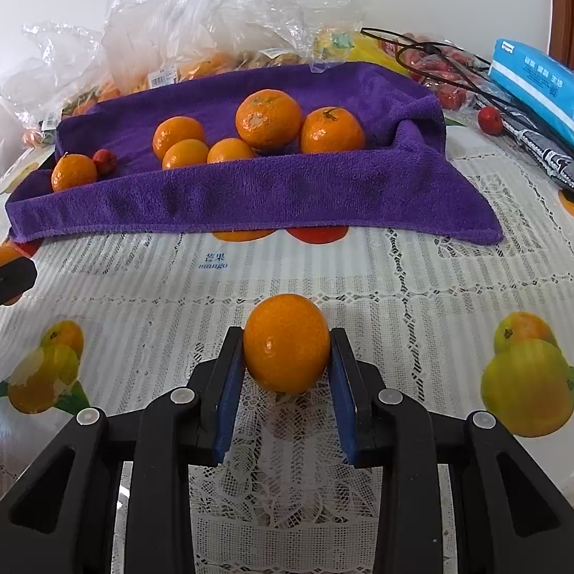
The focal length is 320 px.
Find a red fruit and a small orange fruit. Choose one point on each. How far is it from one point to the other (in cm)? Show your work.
Red fruit: at (105, 161), depth: about 23.7 cm
Small orange fruit: at (287, 343), depth: about 9.8 cm
Offset across the image: about 19.6 cm
Depth offset = 23.7 - 9.8 = 13.9 cm
Total distance = sqrt(offset across the image^2 + depth offset^2) = sqrt(19.6^2 + 13.9^2) = 24.0 cm
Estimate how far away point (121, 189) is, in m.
0.17
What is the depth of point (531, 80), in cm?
21.1
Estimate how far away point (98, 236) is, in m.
0.20
